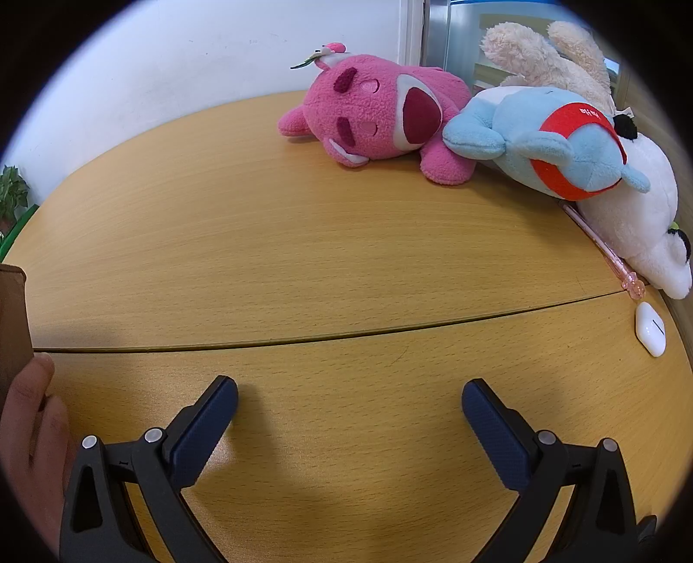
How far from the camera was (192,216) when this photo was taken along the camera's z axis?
190 mm

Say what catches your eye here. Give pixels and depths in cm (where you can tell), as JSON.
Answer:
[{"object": "white earbud case", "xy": [650, 329]}, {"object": "pink plush bear", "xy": [381, 117], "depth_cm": 18.3}, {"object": "wooden table", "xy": [303, 243], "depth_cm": 16.3}, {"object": "red band", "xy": [547, 178]}, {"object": "white plush", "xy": [641, 225]}, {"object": "pink pen", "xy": [607, 251]}]

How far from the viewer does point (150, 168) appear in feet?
0.951

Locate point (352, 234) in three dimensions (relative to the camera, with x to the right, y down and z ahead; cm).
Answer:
(0.3, -4.2, 16.7)

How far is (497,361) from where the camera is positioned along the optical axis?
113mm

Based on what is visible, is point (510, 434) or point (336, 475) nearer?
point (510, 434)

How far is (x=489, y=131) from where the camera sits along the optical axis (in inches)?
6.31

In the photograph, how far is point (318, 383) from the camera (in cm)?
11.0

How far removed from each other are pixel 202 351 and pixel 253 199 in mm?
133

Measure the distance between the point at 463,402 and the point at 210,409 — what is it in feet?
0.330

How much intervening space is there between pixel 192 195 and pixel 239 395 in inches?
8.16

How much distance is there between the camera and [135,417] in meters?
0.093

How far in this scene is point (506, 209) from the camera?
0.192 metres

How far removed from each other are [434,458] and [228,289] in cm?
13.5

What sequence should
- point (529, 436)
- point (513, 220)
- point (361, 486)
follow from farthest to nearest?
point (513, 220), point (361, 486), point (529, 436)

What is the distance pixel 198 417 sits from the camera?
73 mm

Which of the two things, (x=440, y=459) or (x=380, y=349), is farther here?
(x=380, y=349)

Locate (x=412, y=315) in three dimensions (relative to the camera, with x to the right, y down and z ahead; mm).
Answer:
(32, 8, 130)
